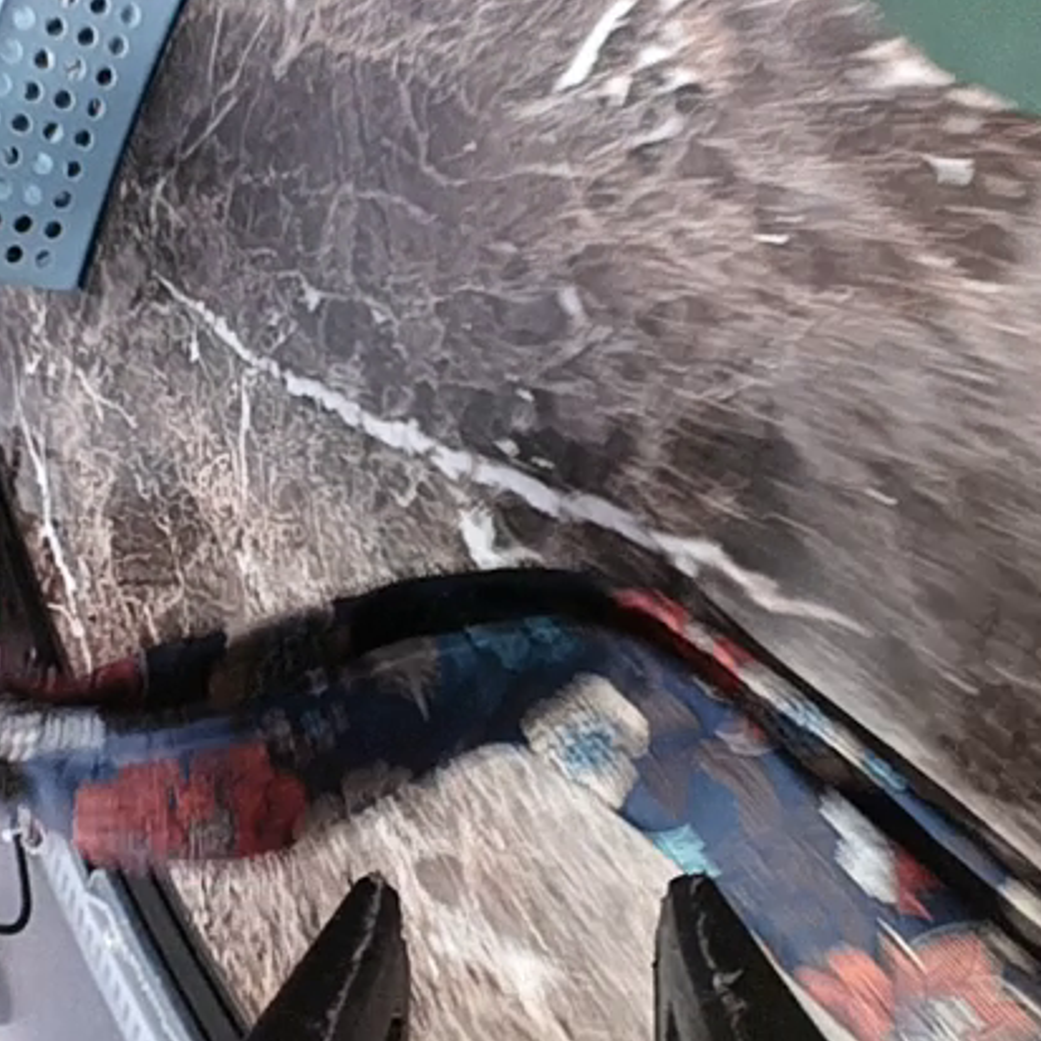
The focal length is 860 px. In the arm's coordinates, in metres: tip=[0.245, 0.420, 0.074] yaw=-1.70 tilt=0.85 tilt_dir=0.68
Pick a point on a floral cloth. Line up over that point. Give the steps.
Floral cloth: at (707, 754)
Spot straight below the gripper: (734, 812)
Offset right in the image ≈ -0.006 m
Offset up in the image ≈ 0.009 m
Image right, in the arm's axes = (cos(yaw), sin(yaw)) = (cos(-1.70), sin(-1.70)) = (-0.129, -0.992)
Image up, in the arm's axes = (-sin(yaw), cos(yaw)) = (0.992, -0.129)
Move = offset right * image right + offset up * image up = -0.006 * (-0.129, -0.992) + 0.009 * (0.992, -0.129) = (0.010, 0.005) m
Target = tip + move = (0.245, 0.420) + (0.010, 0.005) = (0.255, 0.425) m
Distance to move = sqrt(0.010^2 + 0.005^2) = 0.011 m
Lined up to begin with (within 0.02 m)? 0.011 < 0.02, so yes
